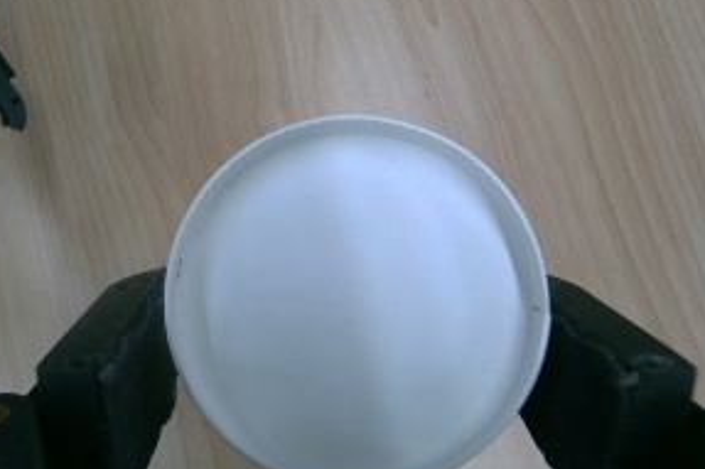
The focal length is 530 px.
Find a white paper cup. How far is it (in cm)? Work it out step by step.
Location: (357, 283)
Edge pixels: (174, 244), (538, 365)
Size in the image = √((538 - 174)² + (365 - 244)²) = 384 px
Actual size ≈ 5.7 cm
Distance from the camera = focal length · actual size / size in the image = 530 · 5.7 / 384 = 7.9 cm
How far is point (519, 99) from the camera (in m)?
0.272
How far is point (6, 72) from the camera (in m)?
0.215
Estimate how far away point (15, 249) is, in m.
0.275
